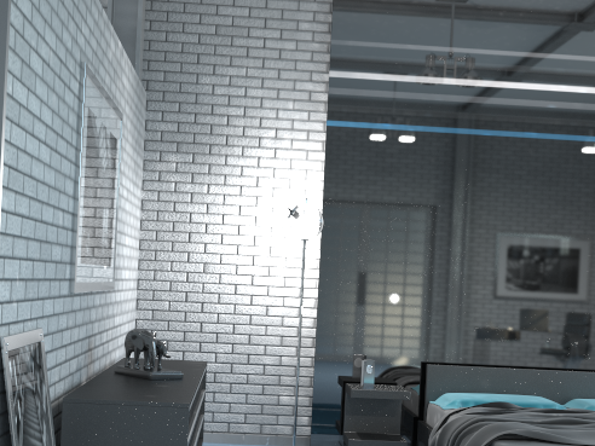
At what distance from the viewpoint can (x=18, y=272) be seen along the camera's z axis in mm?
3614

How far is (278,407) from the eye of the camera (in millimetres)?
7745

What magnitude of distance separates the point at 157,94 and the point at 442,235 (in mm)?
2284

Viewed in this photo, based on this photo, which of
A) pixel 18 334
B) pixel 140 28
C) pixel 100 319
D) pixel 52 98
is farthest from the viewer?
pixel 140 28

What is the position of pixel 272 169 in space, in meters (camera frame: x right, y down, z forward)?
(-0.18, -0.38, 7.84)

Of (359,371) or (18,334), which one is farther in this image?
(359,371)

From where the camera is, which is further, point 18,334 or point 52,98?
point 52,98

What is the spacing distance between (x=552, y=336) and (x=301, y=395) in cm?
187

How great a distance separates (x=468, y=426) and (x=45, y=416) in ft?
9.40

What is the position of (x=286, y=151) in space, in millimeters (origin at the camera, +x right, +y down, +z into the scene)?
(-83, -515, 7846)

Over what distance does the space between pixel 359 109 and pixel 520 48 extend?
1.25 meters

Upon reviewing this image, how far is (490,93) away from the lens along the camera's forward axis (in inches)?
307

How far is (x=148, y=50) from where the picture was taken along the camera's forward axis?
7838mm

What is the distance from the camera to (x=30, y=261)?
12.5 feet

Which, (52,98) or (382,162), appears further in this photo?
(382,162)

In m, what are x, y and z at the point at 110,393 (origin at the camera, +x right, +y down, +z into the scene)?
(-0.80, 0.73, 4.55)

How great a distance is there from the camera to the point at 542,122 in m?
7.81

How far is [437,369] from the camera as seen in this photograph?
296 inches

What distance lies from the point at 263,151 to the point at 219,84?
58cm

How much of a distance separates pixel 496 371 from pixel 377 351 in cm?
85

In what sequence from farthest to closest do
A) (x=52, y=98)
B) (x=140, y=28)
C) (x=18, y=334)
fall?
(x=140, y=28), (x=52, y=98), (x=18, y=334)

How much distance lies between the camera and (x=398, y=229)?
7.71 m

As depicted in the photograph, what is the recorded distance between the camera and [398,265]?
7.69 meters
